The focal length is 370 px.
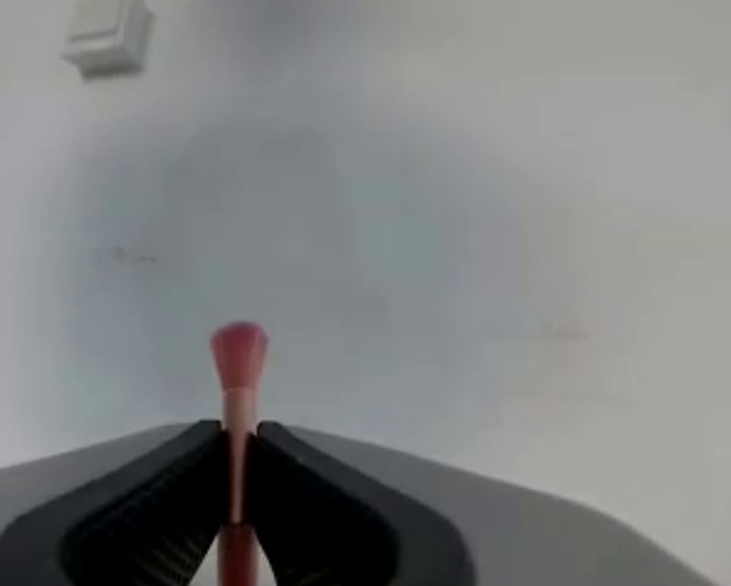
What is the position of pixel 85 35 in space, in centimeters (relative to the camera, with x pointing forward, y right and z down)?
(26.5, -28.4, -27.9)

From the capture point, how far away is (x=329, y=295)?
34.2 centimetres

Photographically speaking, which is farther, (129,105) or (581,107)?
(581,107)

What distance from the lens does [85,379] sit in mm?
316

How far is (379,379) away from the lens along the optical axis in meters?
0.349

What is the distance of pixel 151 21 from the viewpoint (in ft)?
1.013

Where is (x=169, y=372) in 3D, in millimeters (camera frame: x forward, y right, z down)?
(327, -186, 82)

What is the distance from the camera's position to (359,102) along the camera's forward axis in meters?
0.340

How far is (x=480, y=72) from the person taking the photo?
35.2 cm

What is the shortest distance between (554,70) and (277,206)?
328 mm

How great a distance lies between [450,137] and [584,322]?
0.220m

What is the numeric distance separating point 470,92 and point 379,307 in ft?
0.754

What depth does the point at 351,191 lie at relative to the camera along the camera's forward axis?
34.2 cm

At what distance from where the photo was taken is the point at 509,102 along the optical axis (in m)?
0.357

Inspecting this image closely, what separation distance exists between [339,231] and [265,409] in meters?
0.180

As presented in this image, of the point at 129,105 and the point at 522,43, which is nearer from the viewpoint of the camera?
the point at 129,105
